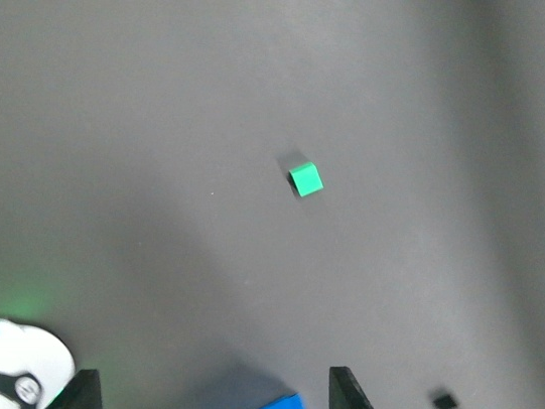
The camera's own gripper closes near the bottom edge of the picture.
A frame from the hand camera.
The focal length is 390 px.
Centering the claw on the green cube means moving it 0.103 meters to the right and 0.126 meters up.
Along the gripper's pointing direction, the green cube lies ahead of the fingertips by 0.410 meters.
